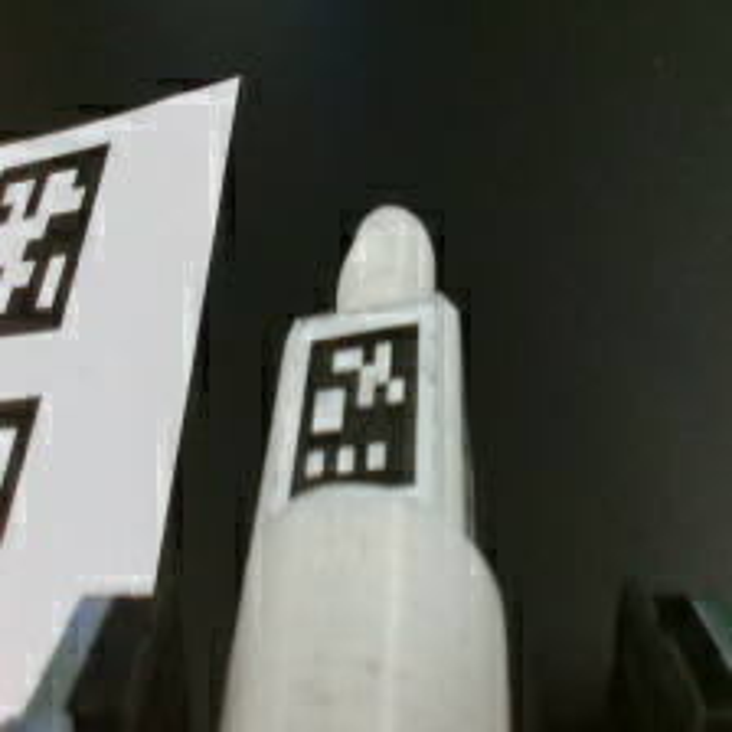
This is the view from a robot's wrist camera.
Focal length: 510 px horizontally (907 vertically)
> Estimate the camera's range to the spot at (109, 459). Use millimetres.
137 millimetres.
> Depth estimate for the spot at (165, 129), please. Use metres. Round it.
0.18 metres.
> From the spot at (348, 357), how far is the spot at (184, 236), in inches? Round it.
4 inches.
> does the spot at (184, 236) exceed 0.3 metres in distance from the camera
No.
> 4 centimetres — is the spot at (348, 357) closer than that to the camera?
No.
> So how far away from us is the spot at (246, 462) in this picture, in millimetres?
128 millimetres.
